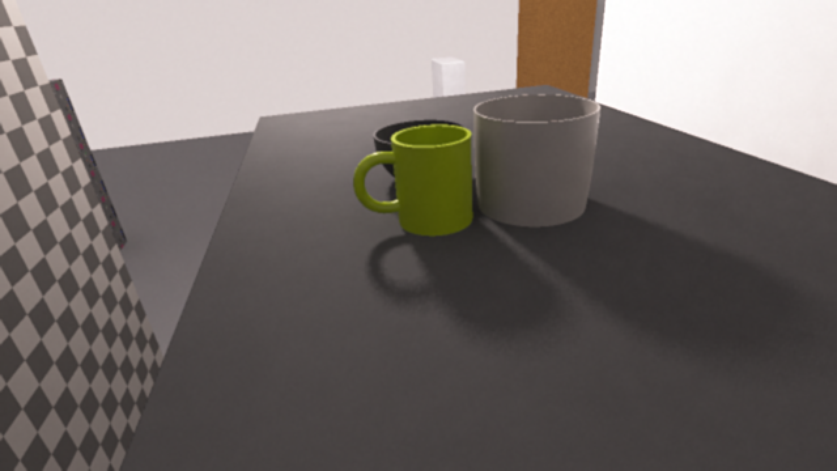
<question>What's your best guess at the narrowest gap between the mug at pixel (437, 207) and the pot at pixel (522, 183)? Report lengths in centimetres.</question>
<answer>0.7 cm</answer>
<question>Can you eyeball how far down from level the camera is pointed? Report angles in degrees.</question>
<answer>27 degrees</answer>
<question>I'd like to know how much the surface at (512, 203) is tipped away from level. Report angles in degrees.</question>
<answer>86 degrees</answer>
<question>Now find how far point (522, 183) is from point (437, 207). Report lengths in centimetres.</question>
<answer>7.2 cm</answer>
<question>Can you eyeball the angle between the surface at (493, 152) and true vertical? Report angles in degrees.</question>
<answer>1 degree</answer>
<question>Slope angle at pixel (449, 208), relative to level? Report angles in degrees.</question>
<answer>90 degrees</answer>
